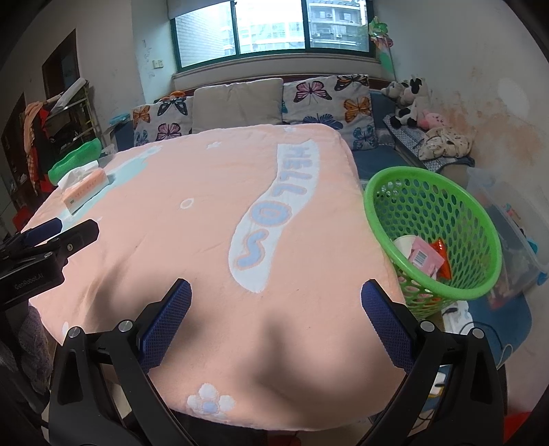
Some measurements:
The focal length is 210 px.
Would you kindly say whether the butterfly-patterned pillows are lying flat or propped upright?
Propped upright
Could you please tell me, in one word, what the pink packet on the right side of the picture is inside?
Basket
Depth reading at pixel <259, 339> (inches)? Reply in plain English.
Its depth is about 6.5 inches.
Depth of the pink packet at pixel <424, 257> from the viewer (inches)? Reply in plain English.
The pink packet at pixel <424, 257> sits about 12.0 inches away.
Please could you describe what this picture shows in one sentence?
A robotic gripper's dark jaws are seen in front of a bed with a peach-pink sheet, with pillows below a window and various household items around the sides.
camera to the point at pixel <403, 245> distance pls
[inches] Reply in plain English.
15.1 inches or so.
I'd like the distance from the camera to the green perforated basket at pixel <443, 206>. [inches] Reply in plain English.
That's 13.0 inches.
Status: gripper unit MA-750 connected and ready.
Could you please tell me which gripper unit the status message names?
MA-750
